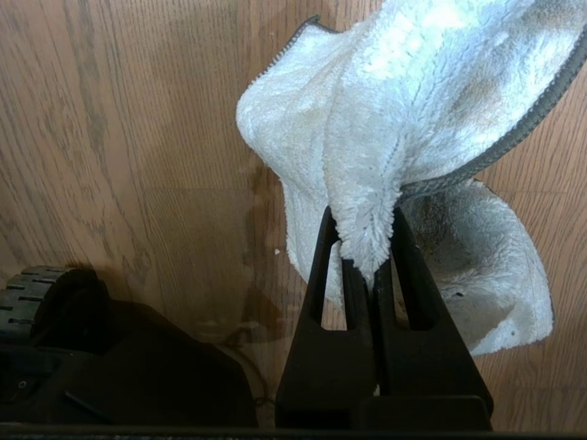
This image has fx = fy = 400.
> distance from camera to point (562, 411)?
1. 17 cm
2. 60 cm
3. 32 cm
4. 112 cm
2. 60 cm
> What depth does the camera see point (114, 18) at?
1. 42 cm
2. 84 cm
1. 42 cm
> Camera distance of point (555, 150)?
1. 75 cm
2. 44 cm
2. 44 cm
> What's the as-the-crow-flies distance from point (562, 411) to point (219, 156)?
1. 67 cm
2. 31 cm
1. 67 cm
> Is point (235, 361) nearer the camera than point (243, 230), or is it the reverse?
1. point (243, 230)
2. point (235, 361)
1. point (243, 230)
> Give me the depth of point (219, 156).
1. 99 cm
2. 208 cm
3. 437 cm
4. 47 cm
4. 47 cm
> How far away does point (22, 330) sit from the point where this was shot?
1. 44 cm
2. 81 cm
1. 44 cm
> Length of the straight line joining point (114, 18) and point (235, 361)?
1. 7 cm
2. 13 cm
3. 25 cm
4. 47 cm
4. 47 cm
